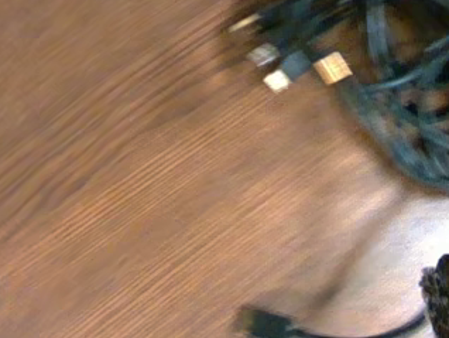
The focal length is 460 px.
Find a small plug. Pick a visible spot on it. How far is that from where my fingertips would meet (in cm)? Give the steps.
Where the fingertips would meet: at (216, 275), depth ≈ 9.5 cm
Small plug: at (268, 328), depth ≈ 22.7 cm
Ahead = object depth - fingertip depth = 22.7 - 9.5 = 13.2 cm
Right of the fingertips ≈ 2.5 cm
Down from the fingertips ≈ 7.3 cm
Total distance = sqrt(ahead^2 + right^2 + down^2) = sqrt(13.2^2 + 2.5^2 + 7.3^2) = 15.3 cm
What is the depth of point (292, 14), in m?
0.248
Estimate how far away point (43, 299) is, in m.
0.225
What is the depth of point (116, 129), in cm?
24.8
